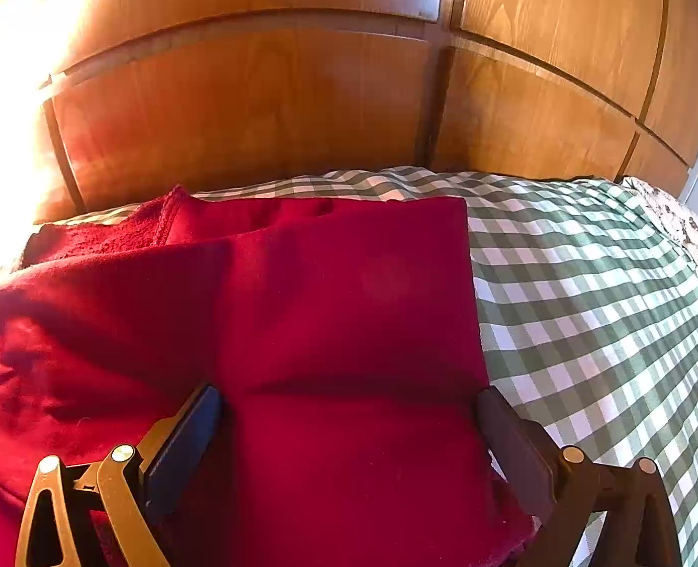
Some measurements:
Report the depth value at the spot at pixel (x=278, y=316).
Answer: 121 mm
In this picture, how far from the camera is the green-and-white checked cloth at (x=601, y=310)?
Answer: 176 mm
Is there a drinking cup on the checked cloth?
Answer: No, there's no cup.
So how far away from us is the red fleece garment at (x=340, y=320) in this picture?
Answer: 118 mm
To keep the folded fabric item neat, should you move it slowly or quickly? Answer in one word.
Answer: Slowly
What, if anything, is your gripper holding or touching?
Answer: Your gripper's fingers appear to be touching a folded piece of red fabric.
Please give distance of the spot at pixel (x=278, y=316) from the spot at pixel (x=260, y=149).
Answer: 224 mm
